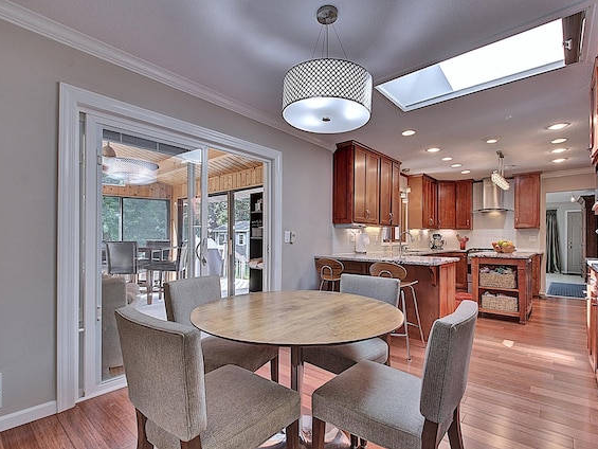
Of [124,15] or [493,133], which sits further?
[493,133]

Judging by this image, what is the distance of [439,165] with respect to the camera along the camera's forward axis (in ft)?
18.3

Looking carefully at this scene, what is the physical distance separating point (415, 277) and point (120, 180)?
304 centimetres

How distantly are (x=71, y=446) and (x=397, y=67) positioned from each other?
10.1 ft

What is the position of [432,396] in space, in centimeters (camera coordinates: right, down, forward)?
(44, 57, 108)

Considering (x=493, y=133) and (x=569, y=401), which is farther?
(x=493, y=133)

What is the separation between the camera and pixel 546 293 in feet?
20.5

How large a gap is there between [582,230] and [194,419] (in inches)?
450

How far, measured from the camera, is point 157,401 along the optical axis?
107 centimetres

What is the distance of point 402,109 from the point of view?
10.2 ft

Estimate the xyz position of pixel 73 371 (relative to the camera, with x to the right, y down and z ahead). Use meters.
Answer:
(-1.43, 0.93, 2.07)

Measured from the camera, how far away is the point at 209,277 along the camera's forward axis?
7.35ft

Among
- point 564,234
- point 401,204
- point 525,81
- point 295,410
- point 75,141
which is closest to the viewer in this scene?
point 295,410

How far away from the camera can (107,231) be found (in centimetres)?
233

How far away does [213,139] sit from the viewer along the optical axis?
2.91 m

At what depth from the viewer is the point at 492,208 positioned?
6.38 meters

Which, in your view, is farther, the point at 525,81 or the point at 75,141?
the point at 525,81

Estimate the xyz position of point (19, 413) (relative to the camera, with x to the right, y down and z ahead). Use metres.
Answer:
(-1.61, 1.09, 1.87)

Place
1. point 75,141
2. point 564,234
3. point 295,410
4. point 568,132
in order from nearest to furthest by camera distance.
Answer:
point 295,410, point 75,141, point 568,132, point 564,234

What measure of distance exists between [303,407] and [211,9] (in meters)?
2.44

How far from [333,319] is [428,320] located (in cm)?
240

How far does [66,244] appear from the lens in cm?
203

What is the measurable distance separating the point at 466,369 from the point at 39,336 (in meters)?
2.31
